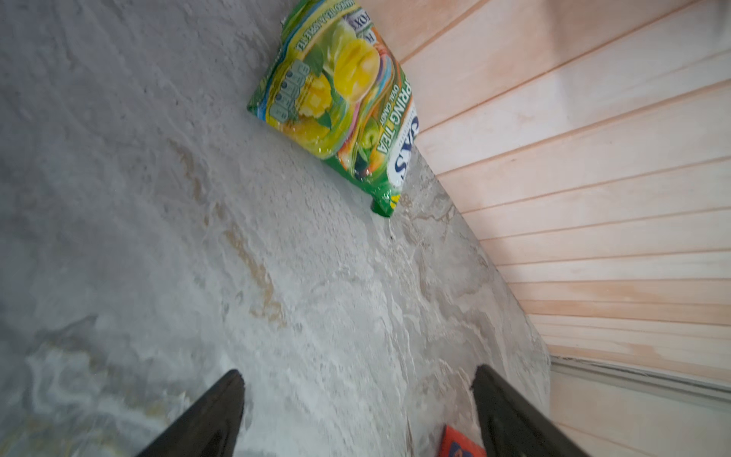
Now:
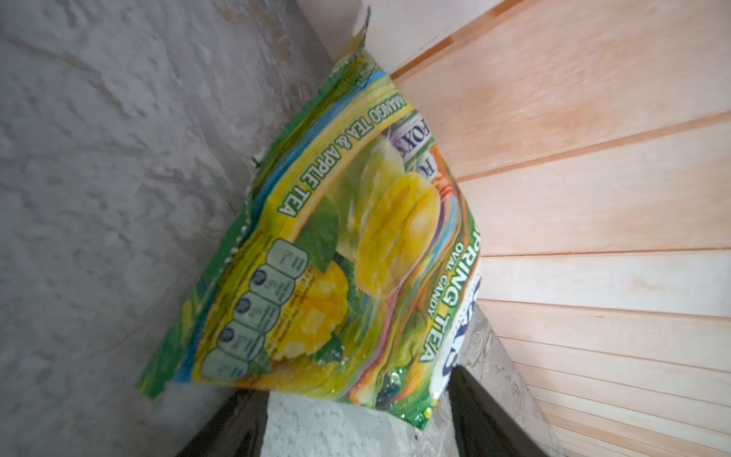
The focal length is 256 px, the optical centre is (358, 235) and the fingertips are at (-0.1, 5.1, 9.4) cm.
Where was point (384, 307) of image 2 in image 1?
[352, 108]
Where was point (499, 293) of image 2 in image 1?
[449, 161]
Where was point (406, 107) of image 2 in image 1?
[355, 5]
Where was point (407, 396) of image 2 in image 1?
[373, 172]
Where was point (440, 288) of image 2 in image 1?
[387, 110]
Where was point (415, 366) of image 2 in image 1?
[374, 151]
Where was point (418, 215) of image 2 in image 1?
[366, 61]
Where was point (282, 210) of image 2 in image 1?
[296, 48]
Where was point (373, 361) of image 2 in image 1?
[348, 137]
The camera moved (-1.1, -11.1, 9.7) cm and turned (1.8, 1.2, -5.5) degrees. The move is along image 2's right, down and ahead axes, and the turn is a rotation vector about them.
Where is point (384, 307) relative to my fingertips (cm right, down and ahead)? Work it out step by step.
Same point in image 1: (352, 108)
Lens distortion: small, but non-square pixels can throw off triangulation
Estimated depth ≈ 10.0 cm
Right of the camera ≈ 1.0 cm
Down from the camera ≈ 2.6 cm
Offset = (right, down, depth) − fingertips = (1.0, 2.6, 10.0) − (-0.1, 5.1, 9.4) = (1.1, -2.5, 0.6) cm
Between the fingers? no
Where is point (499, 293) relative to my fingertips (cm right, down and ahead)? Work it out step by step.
Same point in image 1: (449, 161)
Lens distortion: small, but non-square pixels can throw off triangulation
Estimated depth ≈ 22.5 cm
Right of the camera ≈ 12.4 cm
Down from the camera ≈ 4.7 cm
Offset = (right, down, depth) − fingertips = (12.4, 4.7, 22.5) − (-0.1, 5.1, 9.4) = (12.5, -0.4, 13.1) cm
Between the fingers? no
